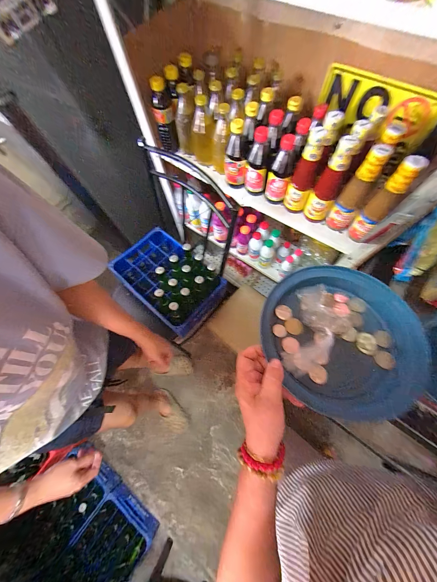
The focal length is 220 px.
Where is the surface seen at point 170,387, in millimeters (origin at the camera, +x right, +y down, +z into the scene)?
(-271, 544, 1242)

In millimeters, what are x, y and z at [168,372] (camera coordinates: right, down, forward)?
(-276, 446, 1202)

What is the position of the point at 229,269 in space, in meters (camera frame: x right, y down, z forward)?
(0.067, -0.135, 1.310)

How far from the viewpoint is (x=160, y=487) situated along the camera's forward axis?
3.577 ft

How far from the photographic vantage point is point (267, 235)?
32.35 inches

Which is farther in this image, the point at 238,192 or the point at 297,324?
the point at 238,192

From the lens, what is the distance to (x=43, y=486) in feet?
1.38

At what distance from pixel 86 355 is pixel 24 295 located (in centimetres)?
29.4

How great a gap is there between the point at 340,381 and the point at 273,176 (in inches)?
18.81

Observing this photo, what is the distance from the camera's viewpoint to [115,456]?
1.14m

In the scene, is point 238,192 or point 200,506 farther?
point 200,506

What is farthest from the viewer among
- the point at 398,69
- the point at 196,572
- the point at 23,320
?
the point at 196,572

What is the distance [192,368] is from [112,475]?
2.023 ft

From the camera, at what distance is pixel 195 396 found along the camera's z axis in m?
1.22

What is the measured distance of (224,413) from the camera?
1.16 metres

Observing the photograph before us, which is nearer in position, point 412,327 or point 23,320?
point 23,320

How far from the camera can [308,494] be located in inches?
15.97

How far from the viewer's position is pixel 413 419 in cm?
37.3

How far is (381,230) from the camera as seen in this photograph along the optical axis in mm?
412

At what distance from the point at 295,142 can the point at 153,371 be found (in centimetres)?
117.1

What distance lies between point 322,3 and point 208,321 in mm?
922

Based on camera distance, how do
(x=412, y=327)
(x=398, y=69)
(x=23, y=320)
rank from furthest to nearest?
(x=398, y=69) > (x=412, y=327) > (x=23, y=320)

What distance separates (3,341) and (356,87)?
2.879 ft
